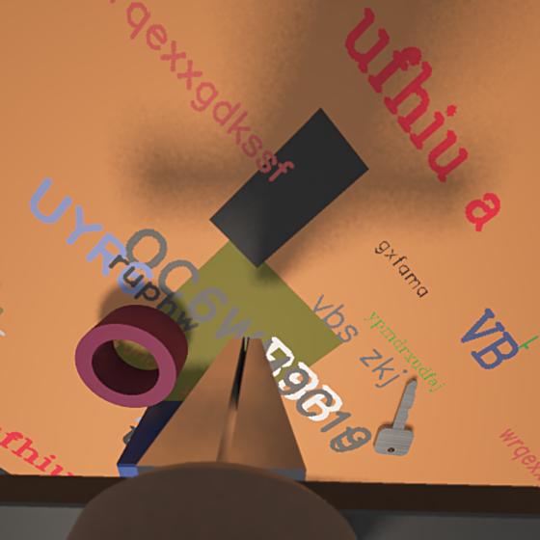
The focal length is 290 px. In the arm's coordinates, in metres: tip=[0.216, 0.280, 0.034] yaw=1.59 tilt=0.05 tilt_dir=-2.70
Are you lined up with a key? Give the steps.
Key: at (397, 429)
Spot straight below the gripper: (253, 312)
Offset right in the image ≈ 0.082 m
Offset up in the image ≈ -0.070 m
Image right, in the arm's axes = (cos(yaw), sin(yaw)) = (cos(1.59), sin(1.59)) = (-0.019, 1.000)
Image up, in the arm's axes = (-sin(yaw), cos(yaw)) = (-1.000, -0.019)
Move = offset right * image right + offset up * image up = 0.082 * (-0.019, 1.000) + (-0.070) * (-1.000, -0.019) = (0.068, 0.083) m
New position = tip + move = (0.216, 0.280) + (0.068, 0.083) = (0.284, 0.363) m
Length of the move = sqrt(0.068^2 + 0.083^2) = 0.107 m
Lined up (within 0.02 m)? 0.107 >= 0.02, so no
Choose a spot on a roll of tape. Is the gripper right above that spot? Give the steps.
Roll of tape: at (121, 373)
Spot straight below the gripper: (253, 312)
Offset right in the image ≈ -0.069 m
Offset up in the image ≈ -0.034 m
Image right, in the arm's axes = (cos(yaw), sin(yaw)) = (cos(1.59), sin(1.59)) = (-0.019, 1.000)
Image up, in the arm's axes = (-sin(yaw), cos(yaw)) = (-1.000, -0.019)
Move = offset right * image right + offset up * image up = -0.069 * (-0.019, 1.000) + (-0.034) * (-1.000, -0.019) = (0.035, -0.068) m
New position = tip + move = (0.216, 0.280) + (0.035, -0.068) = (0.251, 0.212) m
Length of the move = sqrt(0.035^2 + (-0.068)^2) = 0.076 m
Lined up (within 0.02 m)? 0.076 >= 0.02, so no
